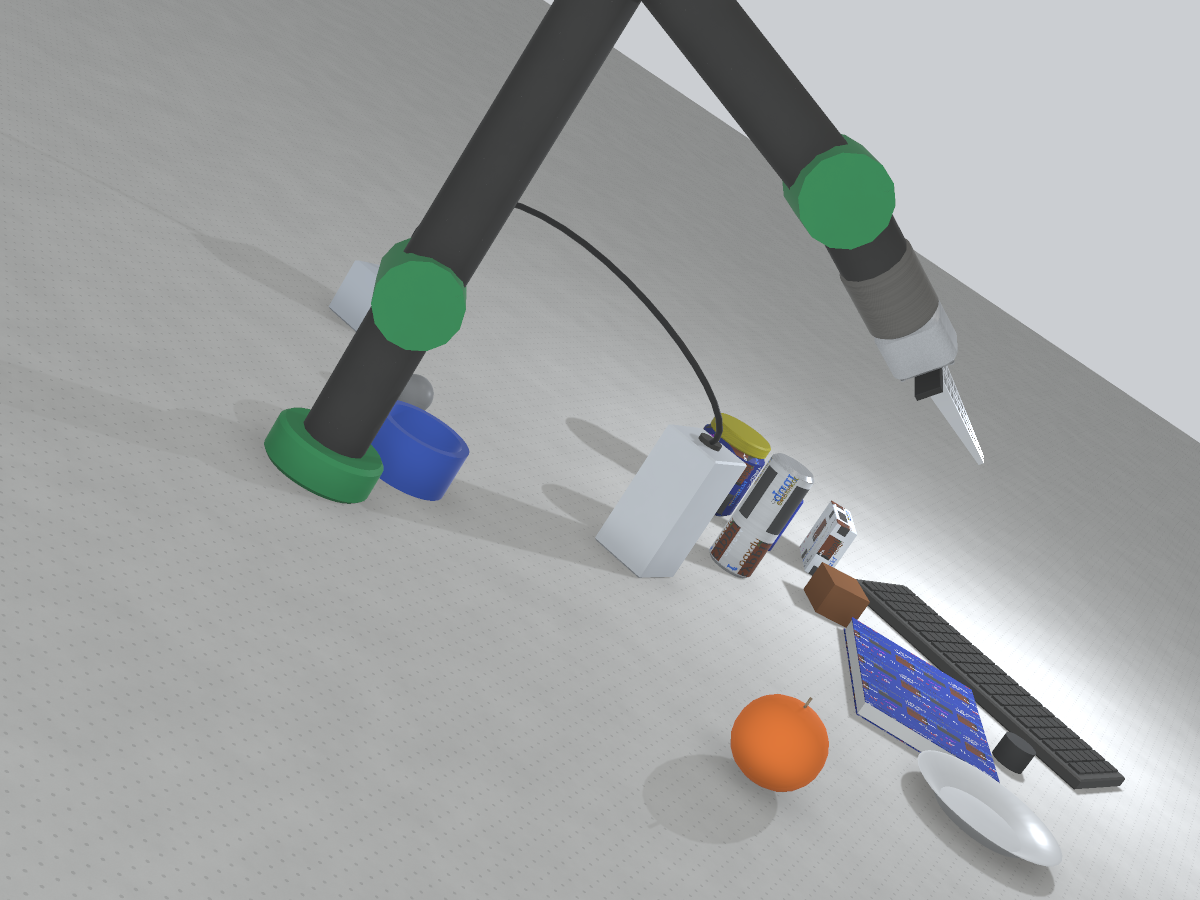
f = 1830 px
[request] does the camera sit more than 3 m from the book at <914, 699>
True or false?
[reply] False
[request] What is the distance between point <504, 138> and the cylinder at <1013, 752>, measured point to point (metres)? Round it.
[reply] 0.9 m
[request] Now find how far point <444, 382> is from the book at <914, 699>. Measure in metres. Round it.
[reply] 0.6 m
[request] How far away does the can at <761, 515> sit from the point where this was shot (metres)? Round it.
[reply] 1.9 m
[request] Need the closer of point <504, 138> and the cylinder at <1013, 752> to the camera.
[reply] Point <504, 138>
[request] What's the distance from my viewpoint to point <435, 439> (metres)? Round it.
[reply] 1.7 m
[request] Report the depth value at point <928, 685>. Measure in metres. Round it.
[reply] 1.9 m
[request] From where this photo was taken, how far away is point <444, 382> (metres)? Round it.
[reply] 2.0 m
